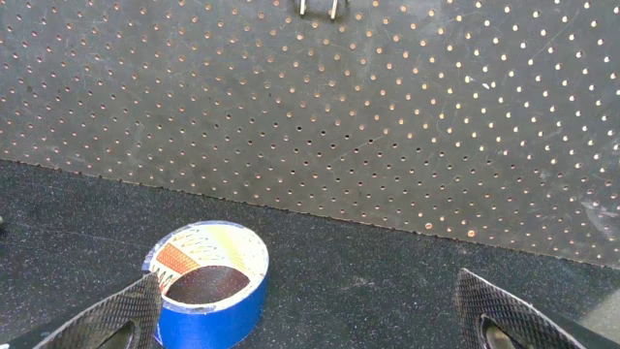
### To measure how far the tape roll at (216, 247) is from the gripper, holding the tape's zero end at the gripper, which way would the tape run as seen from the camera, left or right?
Left.

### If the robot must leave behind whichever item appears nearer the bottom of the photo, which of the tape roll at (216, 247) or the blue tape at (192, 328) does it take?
The tape roll.

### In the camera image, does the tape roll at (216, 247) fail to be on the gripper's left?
No.

